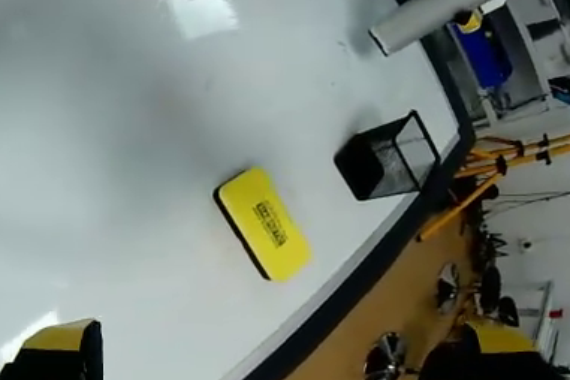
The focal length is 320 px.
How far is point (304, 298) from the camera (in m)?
0.34
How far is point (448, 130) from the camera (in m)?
0.61
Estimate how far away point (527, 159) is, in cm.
132.0
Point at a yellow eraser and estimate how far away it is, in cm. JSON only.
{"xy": [253, 210], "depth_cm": 29.1}
